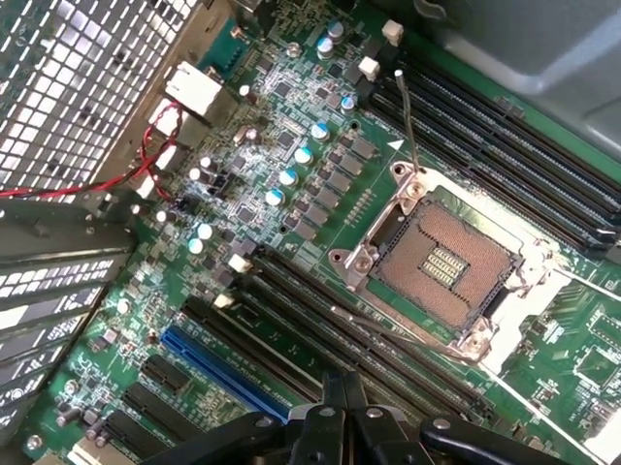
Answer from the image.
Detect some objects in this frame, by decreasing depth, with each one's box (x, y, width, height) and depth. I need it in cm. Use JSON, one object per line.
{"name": "black PCIe slot", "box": [103, 410, 66, 50], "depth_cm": 20.9}
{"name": "black PCIe slot", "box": [121, 383, 81, 61], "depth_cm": 20.8}
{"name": "black RAM slot", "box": [141, 354, 48, 39], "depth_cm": 20.6}
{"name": "blue PCIe slot", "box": [161, 326, 127, 96], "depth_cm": 20.4}
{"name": "black PCIe slot", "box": [181, 296, 141, 106], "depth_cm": 20.3}
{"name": "black PCIe slot", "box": [254, 261, 213, 154], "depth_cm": 20.1}
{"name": "black PCIe slot", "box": [245, 281, 193, 137], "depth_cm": 20.0}
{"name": "CPU socket", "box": [329, 162, 221, 199], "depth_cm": 19.8}
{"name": "silver capacitor", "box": [316, 36, 19, 23], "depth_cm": 19.4}
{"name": "green computer motherboard", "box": [19, 2, 602, 463], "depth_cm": 19.3}
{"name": "black PCIe slot", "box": [382, 82, 233, 162], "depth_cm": 19.3}
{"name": "silver capacitor", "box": [327, 19, 17, 26], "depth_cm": 19.2}
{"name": "black PCIe slot", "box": [384, 78, 230, 164], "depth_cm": 18.8}
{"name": "black PCIe slot", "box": [400, 50, 220, 150], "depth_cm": 18.5}
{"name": "black PCIe slot", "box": [371, 94, 237, 164], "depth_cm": 18.5}

